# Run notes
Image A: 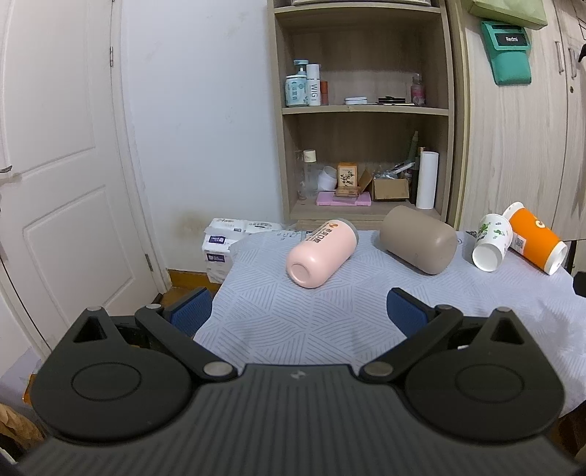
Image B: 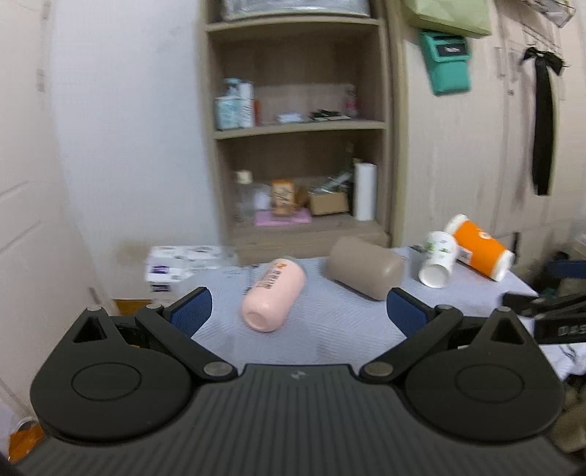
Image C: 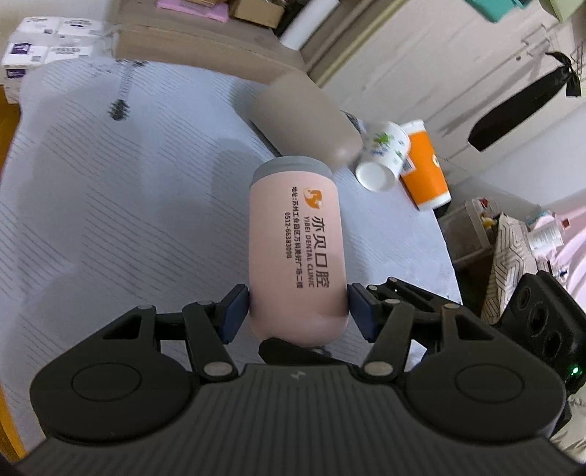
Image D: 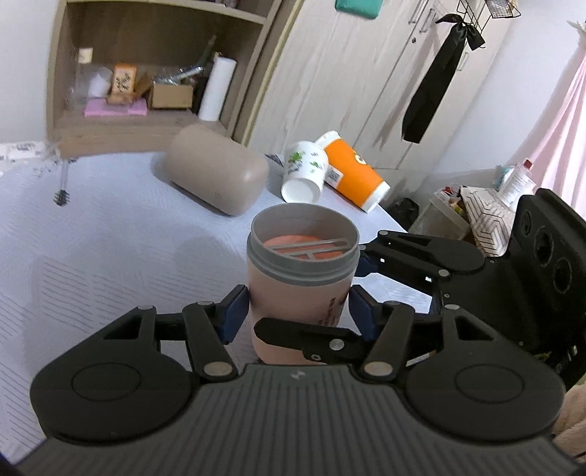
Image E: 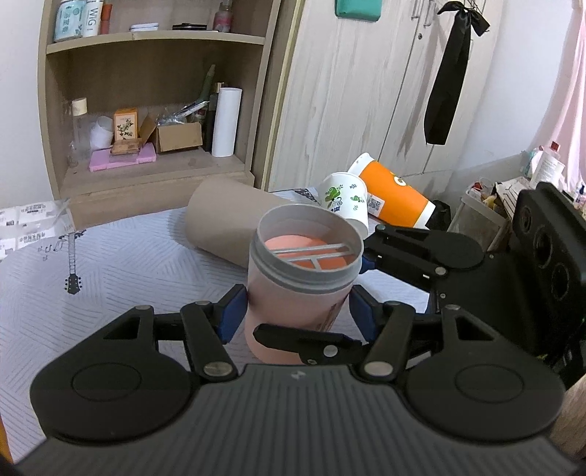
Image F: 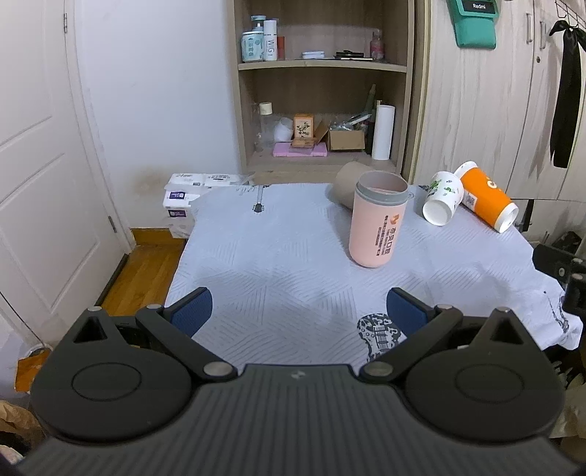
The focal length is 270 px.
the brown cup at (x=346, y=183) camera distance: 16.4 inches
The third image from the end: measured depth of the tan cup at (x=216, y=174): 10.5 inches
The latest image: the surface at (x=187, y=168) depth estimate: 46.7 inches
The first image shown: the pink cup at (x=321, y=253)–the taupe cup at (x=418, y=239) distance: 5.4 inches
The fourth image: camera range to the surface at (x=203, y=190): 10.9 inches
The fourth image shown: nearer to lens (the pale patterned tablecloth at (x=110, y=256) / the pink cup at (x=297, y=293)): the pink cup
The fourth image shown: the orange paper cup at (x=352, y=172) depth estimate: 16.7 inches
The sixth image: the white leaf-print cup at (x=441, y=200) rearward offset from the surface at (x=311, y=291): 2.9 inches
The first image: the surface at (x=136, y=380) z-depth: 1.9 inches
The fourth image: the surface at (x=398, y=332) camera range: 3.0 inches
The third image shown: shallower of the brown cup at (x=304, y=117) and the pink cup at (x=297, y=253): the pink cup
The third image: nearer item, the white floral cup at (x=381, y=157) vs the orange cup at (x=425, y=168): the white floral cup
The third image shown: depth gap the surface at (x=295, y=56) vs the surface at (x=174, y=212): 15.1 inches
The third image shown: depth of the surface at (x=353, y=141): 9.7 inches
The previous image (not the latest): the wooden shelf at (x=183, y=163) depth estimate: 23.8 inches
